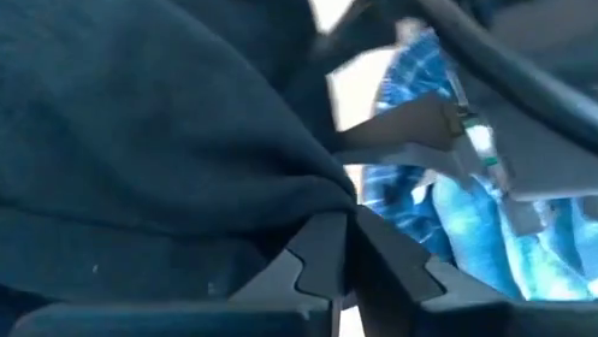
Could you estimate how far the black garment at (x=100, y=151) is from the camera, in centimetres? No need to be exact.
13 cm from the camera.
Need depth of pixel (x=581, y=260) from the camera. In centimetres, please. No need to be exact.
20 cm.
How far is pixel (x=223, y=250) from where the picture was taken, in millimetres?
133 mm, roughly.
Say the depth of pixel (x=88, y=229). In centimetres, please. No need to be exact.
It's 13 cm away.
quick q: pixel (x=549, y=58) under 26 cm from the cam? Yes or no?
Yes.
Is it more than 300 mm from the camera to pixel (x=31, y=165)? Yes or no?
No.
